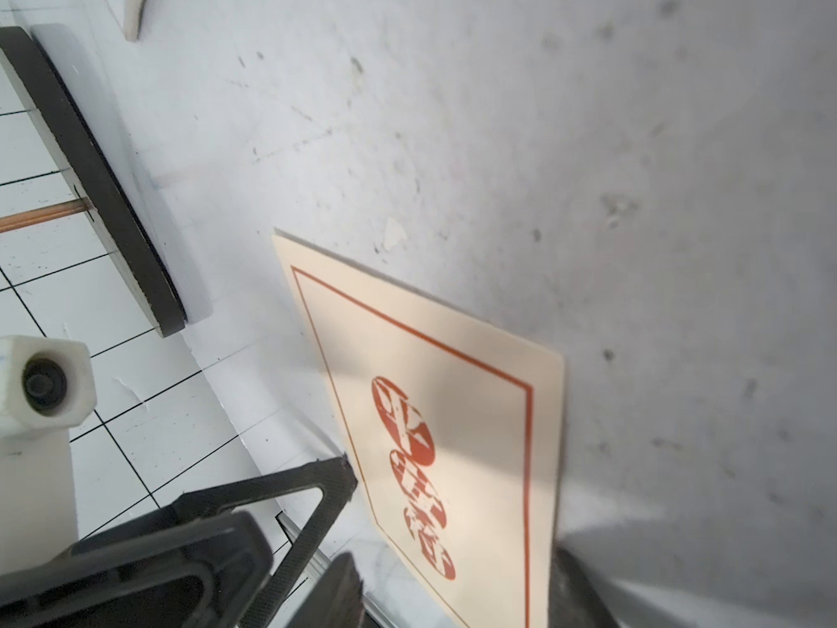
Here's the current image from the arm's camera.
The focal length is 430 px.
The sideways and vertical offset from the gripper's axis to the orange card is 0.1 in left and 1.2 in up.
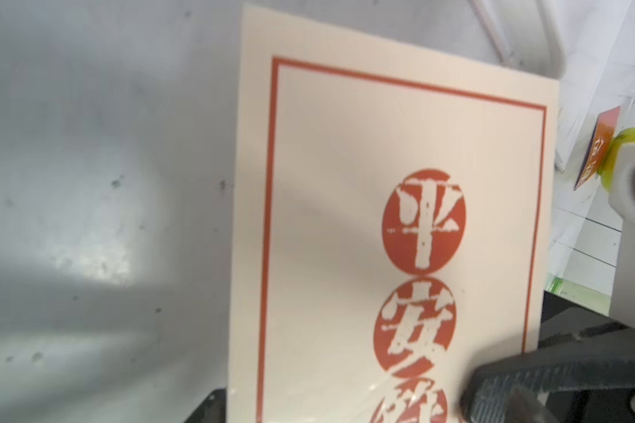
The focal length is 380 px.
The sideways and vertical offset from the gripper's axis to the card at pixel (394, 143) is 0.4 in right and 2.1 in up.
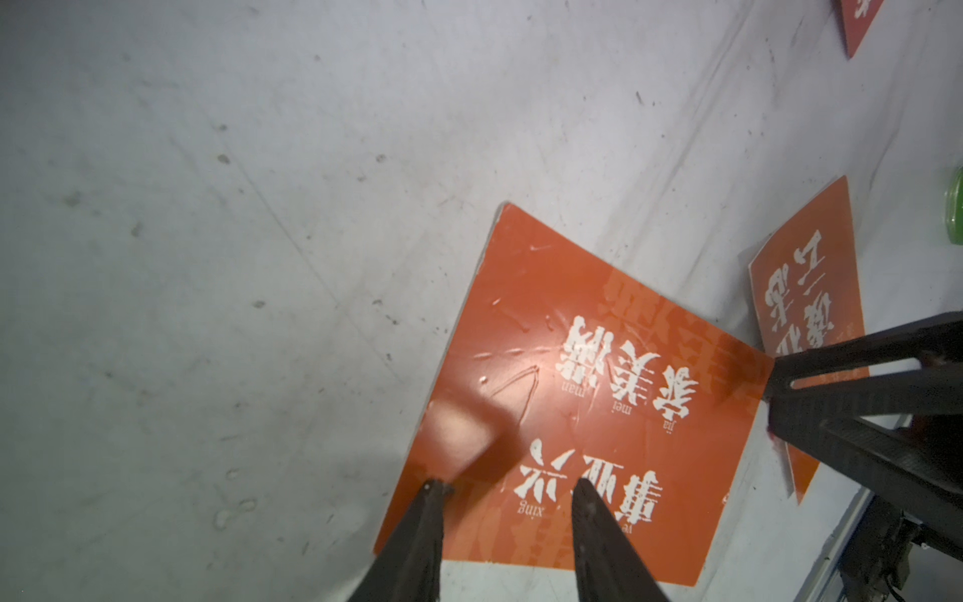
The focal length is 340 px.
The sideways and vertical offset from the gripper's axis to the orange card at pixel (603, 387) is 1.5 in right and 0.3 in up.
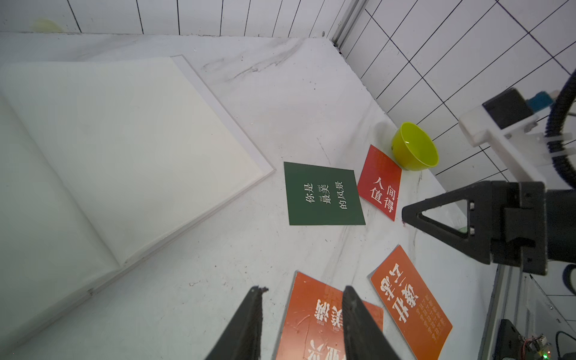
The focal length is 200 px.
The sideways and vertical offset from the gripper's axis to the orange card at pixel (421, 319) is 7.4 in right and 9.1 in down.
